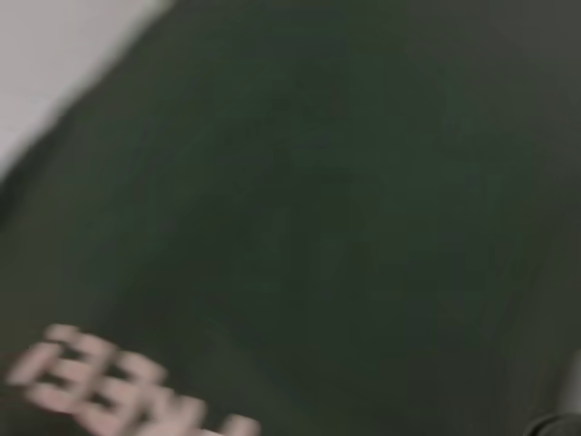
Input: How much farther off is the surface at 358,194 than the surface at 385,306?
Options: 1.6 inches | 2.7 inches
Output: 2.7 inches
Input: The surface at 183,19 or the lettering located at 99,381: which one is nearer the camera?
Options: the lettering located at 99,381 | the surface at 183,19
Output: the lettering located at 99,381
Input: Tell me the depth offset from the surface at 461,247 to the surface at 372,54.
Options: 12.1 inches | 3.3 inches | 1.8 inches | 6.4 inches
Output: 6.4 inches
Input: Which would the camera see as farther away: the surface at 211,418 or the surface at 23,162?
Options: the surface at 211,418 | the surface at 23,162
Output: the surface at 23,162
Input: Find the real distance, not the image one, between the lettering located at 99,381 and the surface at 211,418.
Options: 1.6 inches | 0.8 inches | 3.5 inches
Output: 3.5 inches
